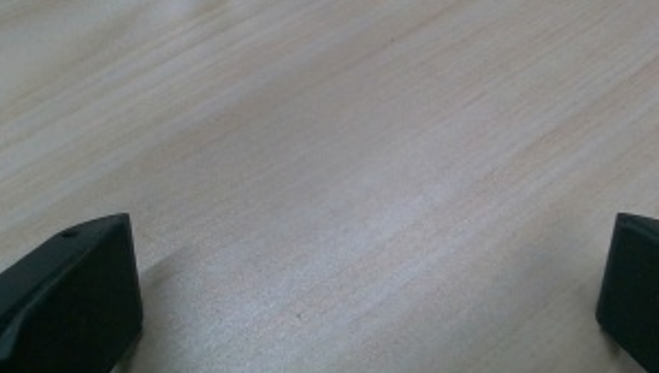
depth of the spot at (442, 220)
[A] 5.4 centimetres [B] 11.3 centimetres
[B]
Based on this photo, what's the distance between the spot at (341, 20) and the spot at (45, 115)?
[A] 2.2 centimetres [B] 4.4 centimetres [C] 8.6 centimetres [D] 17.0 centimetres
[C]
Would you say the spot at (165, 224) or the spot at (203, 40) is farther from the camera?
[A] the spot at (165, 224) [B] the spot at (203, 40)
[B]
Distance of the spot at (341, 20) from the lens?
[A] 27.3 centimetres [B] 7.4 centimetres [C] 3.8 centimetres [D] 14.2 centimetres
[D]
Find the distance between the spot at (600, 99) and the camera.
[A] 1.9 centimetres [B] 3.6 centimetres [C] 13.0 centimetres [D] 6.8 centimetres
[C]
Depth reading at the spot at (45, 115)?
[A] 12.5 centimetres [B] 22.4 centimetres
[A]
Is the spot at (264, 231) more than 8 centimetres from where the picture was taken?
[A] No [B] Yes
[B]
